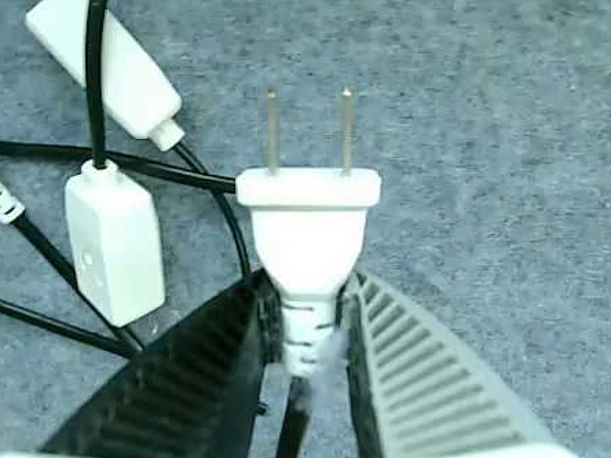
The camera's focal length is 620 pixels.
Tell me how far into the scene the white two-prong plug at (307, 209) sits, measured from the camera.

116 millimetres

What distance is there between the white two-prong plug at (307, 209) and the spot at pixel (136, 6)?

126 millimetres

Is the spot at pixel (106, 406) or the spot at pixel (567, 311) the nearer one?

The spot at pixel (106, 406)

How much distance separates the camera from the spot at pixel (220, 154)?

221 millimetres

